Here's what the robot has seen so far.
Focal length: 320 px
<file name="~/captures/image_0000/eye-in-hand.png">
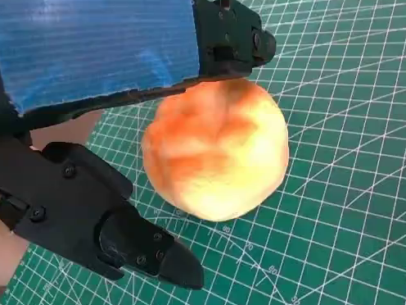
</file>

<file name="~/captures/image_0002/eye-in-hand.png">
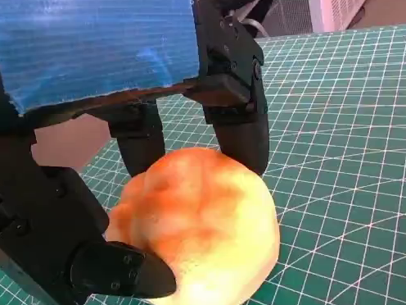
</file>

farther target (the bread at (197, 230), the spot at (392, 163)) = spot at (392, 163)
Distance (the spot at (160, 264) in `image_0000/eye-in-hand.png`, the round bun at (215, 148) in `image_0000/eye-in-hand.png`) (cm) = 6
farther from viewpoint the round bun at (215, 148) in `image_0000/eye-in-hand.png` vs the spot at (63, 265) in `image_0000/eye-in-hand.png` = spot at (63, 265) in `image_0000/eye-in-hand.png`
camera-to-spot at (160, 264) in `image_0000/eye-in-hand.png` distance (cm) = 10
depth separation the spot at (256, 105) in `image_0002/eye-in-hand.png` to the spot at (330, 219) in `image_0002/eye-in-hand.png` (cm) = 3
